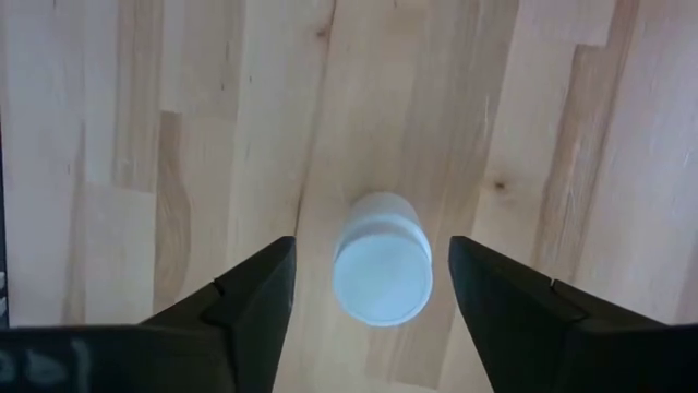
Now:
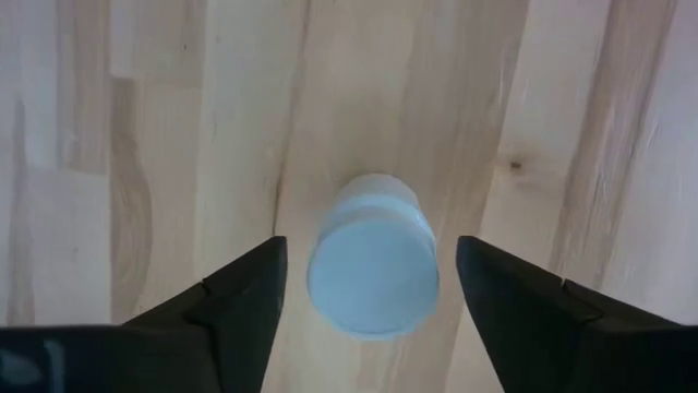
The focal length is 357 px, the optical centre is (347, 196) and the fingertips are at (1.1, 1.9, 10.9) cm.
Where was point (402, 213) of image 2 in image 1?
[404, 227]
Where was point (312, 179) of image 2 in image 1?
[328, 196]
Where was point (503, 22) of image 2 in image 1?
[487, 68]
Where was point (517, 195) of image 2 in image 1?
[501, 210]
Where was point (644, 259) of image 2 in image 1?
[609, 263]
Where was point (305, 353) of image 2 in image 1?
[322, 339]
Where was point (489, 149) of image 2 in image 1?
[477, 172]
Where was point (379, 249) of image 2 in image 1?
[387, 256]
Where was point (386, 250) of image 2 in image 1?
[392, 256]
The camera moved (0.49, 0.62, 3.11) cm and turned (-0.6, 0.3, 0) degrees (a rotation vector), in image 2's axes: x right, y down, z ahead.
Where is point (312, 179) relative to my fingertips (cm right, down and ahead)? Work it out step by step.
In image 1: (328, 196)
Lens distortion: small
Corrected for the turn = (328, 196) rotated by (0.6, -0.3, 0) degrees = (326, 192)
Shift in x = 326 − 312 = 14 px
Pixels from centre = 326 − 347 = -21 px
Depth = (focal length × move right − pixels from centre × move ahead) ÷ shift = (357 × 0.49 − (-21) × 3.11) ÷ 14 = (174.93 − (-65.31)) ÷ 14 = 240.24 ÷ 14 = 17.2 cm
Right of the camera = (x − centre x) × depth ÷ focal length = (312 − 347) × 17.2 ÷ 357 = -1.7 cm
Down from the camera = (y − centre y) × depth ÷ focal length = (179 − 196) × 17.2 ÷ 357 = -0.8 cm
From the fingertips = (right, down, depth) − fingertips = (-1.7, -0.8, 17.2) − (1.1, 1.9, 10.9) = (-2.8, -2.7, 6.3) cm
Between the fingers? no
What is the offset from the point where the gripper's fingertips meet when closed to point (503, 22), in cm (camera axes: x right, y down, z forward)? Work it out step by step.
In image 1: (487, 68)
Lens distortion: small
Corrected for the turn = (487, 68) rotated by (0.6, -0.3, 0) degrees = (485, 64)
Shift in y = 64 − 22 = 42 px
Pixels from centre = 64 − 196 = -132 px
Depth = (focal length × move down − pixels from centre × move ahead) ÷ shift = (357 × 0.62 − (-132) × 3.11) ÷ 42 = (221.34 − (-410.52)) ÷ 42 = 631.86 ÷ 42 = 15.0 cm
Right of the camera = (x − centre x) × depth ÷ focal length = (503 − 347) × 15.0 ÷ 357 = 6.6 cm
Down from the camera = (y − centre y) × depth ÷ focal length = (22 − 196) × 15.0 ÷ 357 = -7.3 cm
From the fingertips = (right, down, depth) − fingertips = (6.6, -7.3, 15.0) − (1.1, 1.9, 10.9) = (5.5, -9.2, 4.1) cm
Between the fingers? no
